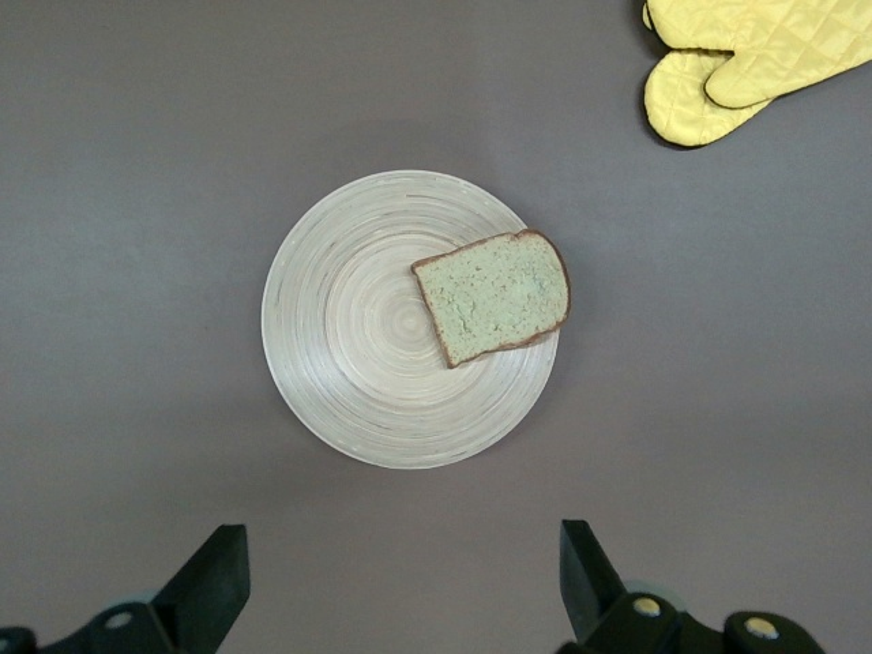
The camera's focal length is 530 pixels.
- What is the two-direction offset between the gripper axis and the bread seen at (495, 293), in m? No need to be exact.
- 0.06 meters right, then 0.07 meters up
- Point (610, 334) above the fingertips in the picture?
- Yes
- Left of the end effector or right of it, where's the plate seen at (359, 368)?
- Left
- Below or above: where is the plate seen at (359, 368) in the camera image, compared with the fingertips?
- Above
